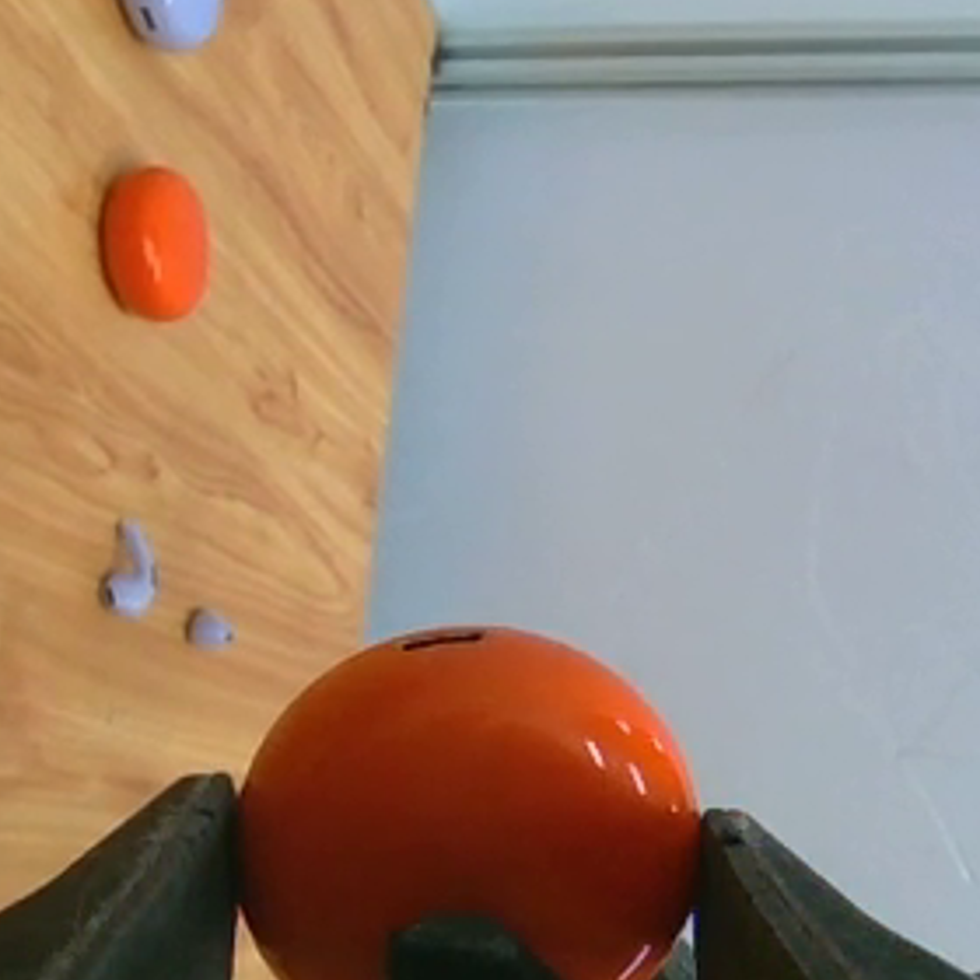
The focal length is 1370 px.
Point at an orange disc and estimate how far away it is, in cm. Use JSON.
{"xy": [467, 771], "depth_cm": 13.3}
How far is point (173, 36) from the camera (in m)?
0.441
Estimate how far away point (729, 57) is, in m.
0.815
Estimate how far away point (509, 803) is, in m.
0.133
